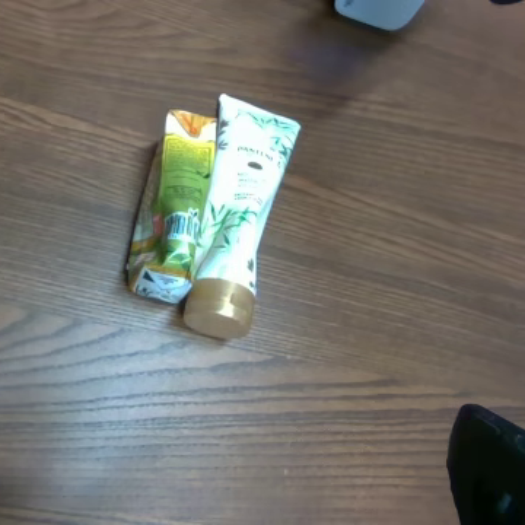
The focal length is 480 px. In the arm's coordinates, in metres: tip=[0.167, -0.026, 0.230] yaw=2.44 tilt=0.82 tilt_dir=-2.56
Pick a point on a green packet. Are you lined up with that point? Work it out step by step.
Green packet: at (166, 232)
Where the gripper would land if lowered vertically: (84, 423)
Gap right in the image ≈ 0.039 m
Gap up in the image ≈ 0.119 m
Image right, in the arm's axes = (cos(yaw), sin(yaw)) = (cos(2.44), sin(2.44)) = (-0.764, 0.645)
Image up, in the arm's axes = (-sin(yaw), cos(yaw)) = (-0.645, -0.764)
Move = gap right × image right + gap up × image up = 0.039 × (-0.764, 0.645) + 0.119 × (-0.645, -0.764) = (-0.107, -0.066) m
Goal = tip + move = (0.167, -0.026) + (-0.107, -0.066) = (0.060, -0.092) m
Distance to move = √((-0.107)² + (-0.066)²) = 0.126 m
Lined up (within 0.02 m)? 0.126 ≥ 0.02, so no
